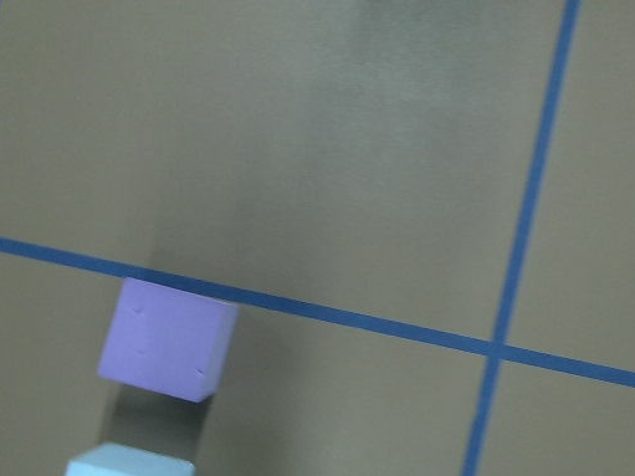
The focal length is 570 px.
what is distance of the purple block to the camera
1. 31.7 cm 2. 18.1 cm
Answer:
1
How much is the width of the purple block?
1. 14.0 cm 2. 6.5 cm
Answer:
2
